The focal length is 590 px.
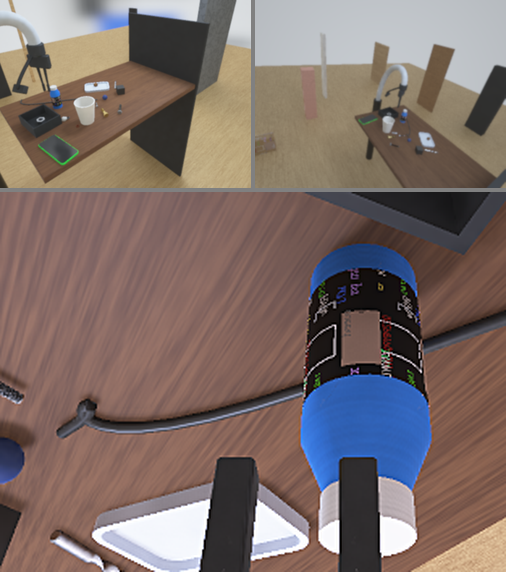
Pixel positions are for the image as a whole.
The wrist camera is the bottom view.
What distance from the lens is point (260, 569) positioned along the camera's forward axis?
1.671 ft

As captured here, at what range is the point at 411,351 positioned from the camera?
0.204 meters

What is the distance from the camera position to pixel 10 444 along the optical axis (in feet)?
1.202

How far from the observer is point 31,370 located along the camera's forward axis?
0.323 m

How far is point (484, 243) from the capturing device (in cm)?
22.5

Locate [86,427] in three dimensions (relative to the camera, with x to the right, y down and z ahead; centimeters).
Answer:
(-9.3, 2.6, 36.0)

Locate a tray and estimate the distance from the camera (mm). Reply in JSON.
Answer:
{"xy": [186, 530], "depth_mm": 453}

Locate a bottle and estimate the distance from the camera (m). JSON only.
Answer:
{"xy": [365, 385], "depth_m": 0.189}

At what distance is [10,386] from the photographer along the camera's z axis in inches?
13.24

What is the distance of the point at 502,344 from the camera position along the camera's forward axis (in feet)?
0.882

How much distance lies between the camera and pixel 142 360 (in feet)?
1.009
